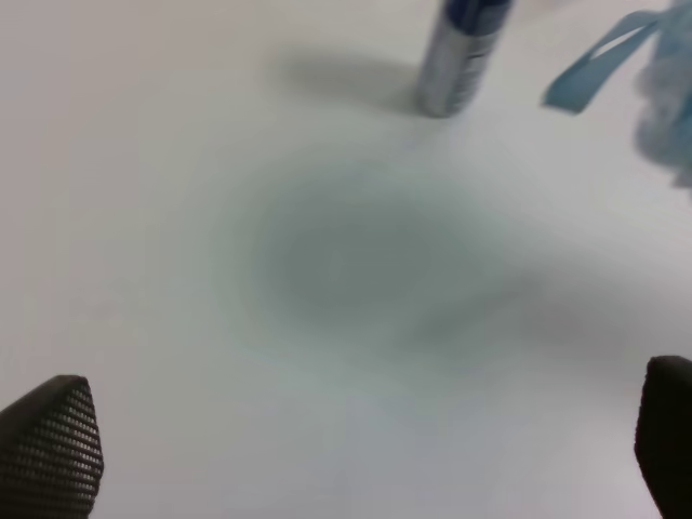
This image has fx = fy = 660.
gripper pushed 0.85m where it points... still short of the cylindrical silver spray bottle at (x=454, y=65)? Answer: No
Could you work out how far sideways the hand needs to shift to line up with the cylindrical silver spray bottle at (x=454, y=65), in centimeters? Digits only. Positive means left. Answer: -8.0
